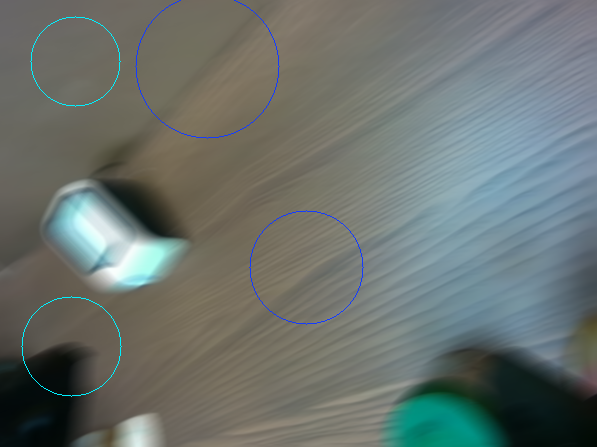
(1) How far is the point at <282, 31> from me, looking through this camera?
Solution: 39.2 centimetres
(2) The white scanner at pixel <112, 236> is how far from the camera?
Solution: 44.4 centimetres
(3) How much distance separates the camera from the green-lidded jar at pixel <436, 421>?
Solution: 24.6 centimetres
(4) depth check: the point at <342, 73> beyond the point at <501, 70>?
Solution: yes
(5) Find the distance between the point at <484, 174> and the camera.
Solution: 30.1 centimetres
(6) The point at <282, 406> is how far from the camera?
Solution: 41.2 centimetres
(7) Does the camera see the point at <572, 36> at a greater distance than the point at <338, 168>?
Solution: no
